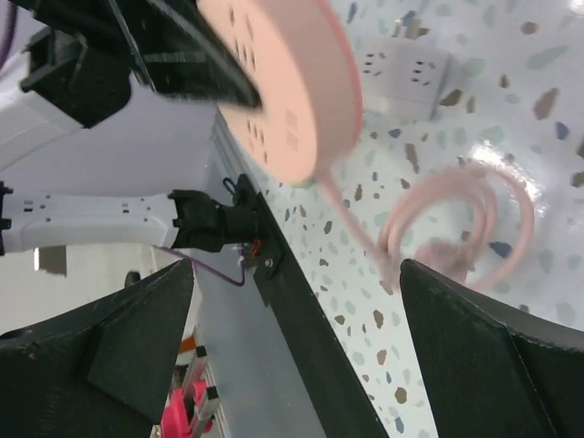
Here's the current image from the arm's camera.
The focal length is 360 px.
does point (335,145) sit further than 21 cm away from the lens no
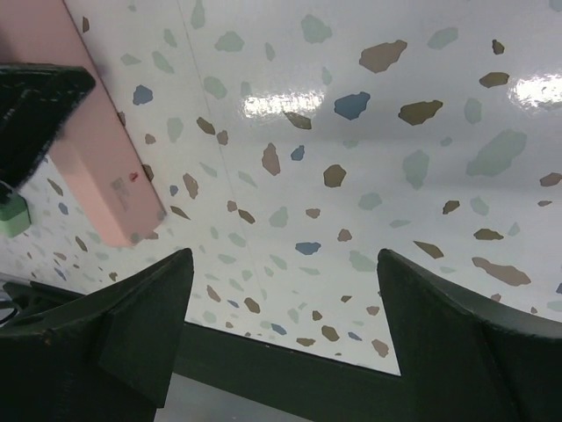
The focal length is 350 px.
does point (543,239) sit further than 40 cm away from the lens no
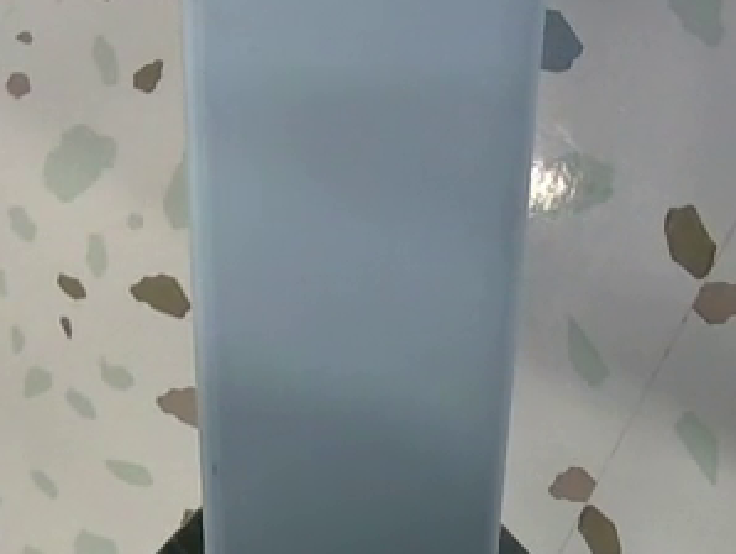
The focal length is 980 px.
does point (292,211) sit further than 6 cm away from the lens yes
